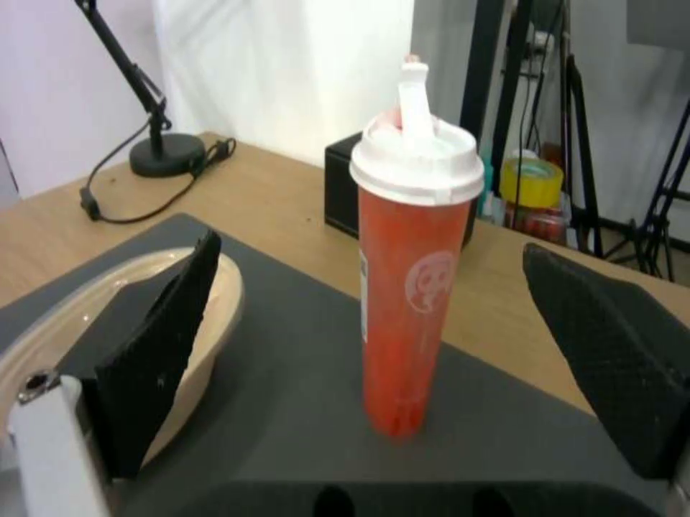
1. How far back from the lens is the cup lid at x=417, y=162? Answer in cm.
about 20.4 centimeters
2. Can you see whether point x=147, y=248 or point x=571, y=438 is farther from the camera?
point x=147, y=248
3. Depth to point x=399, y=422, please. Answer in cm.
about 28.8 centimeters
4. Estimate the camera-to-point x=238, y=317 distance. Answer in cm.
about 30.5 centimeters
